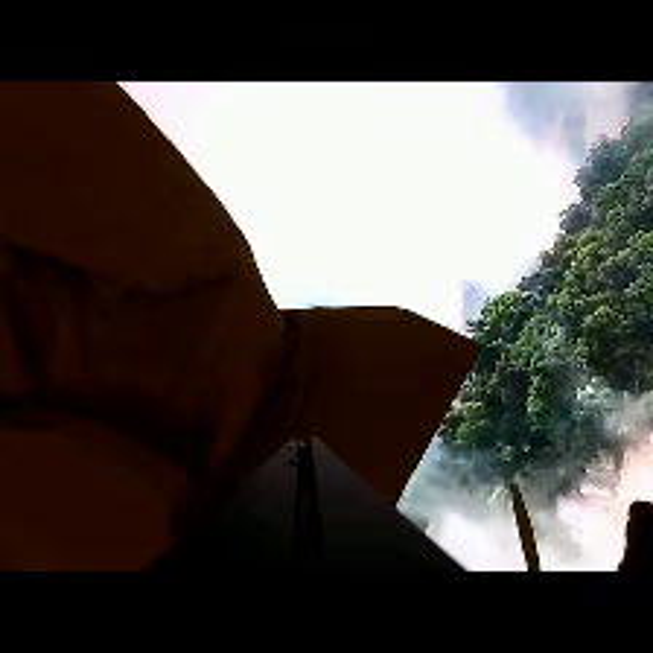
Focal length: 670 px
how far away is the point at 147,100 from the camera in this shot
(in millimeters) It's about 532 mm away.
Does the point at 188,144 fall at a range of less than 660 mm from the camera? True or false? True.
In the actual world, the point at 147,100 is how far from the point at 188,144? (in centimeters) About 5.0 cm apart.
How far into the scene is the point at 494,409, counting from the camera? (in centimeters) 45.1 cm from the camera.
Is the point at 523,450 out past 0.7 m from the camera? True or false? False.
